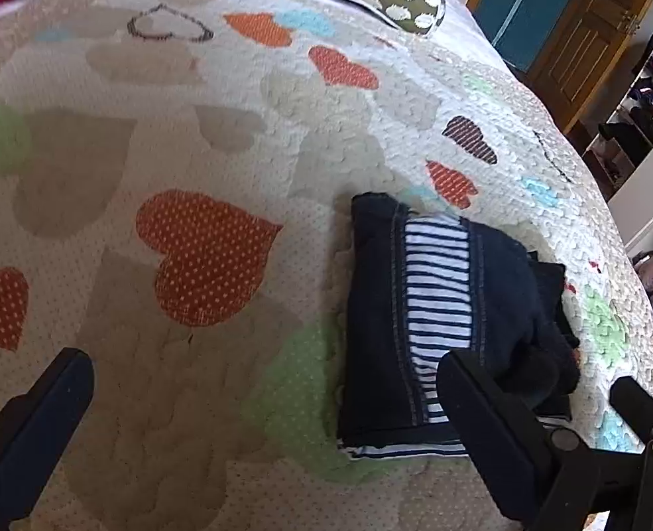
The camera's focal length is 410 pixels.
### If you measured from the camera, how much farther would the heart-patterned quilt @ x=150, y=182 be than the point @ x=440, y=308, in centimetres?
3.9 cm.

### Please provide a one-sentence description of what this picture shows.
A folded dark garment with a striped section lies on a heart-patterned quilt, with black gripper parts visible in the foreground and a brown door in the background.

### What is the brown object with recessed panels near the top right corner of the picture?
It is a wooden door.

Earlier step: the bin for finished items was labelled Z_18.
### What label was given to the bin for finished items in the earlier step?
The bin for finished items was labelled Z_18.

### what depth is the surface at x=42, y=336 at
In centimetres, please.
16.4 cm.

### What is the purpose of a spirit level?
A spirit level is used to check whether a surface is horizontal or vertical.

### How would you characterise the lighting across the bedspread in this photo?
The lighting is uneven, with the right side of the bedspread appearing brighter than the left.

